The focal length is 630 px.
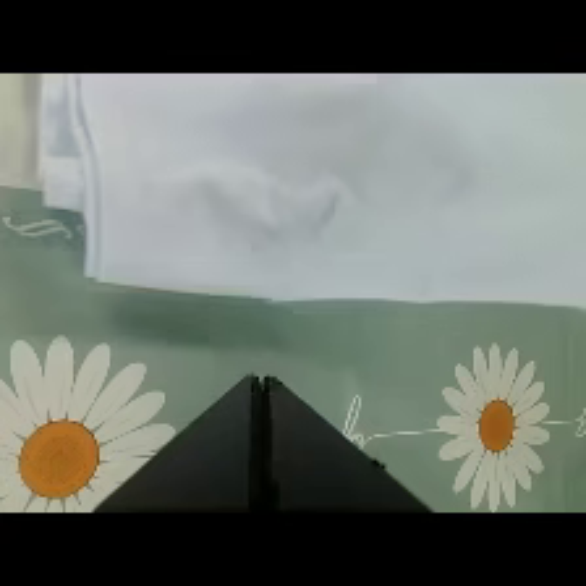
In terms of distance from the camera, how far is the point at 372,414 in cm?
40.9

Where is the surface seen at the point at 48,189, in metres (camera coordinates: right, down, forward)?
(-0.112, -0.057, 0.313)

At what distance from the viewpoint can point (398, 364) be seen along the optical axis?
1.387ft

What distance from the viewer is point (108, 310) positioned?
326mm

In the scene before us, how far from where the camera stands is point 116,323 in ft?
1.074

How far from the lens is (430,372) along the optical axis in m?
0.436

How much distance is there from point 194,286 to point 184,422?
7.5cm

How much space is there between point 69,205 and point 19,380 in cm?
9.0

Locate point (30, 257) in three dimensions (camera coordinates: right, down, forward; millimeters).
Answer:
(-119, -22, 307)

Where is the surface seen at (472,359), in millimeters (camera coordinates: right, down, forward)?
(145, 41, 457)

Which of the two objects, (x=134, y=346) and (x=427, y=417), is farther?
(x=427, y=417)

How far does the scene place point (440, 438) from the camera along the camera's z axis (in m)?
0.438

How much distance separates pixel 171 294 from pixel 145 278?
0.058ft

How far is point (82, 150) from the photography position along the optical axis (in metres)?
0.321

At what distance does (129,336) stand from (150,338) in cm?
1.1

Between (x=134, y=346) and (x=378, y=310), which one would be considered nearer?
(x=134, y=346)

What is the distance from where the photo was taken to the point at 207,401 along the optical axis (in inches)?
13.85

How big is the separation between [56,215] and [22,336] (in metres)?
0.062

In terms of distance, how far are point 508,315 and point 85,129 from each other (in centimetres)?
33.1

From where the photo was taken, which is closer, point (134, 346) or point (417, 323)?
point (134, 346)

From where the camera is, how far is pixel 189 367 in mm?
347
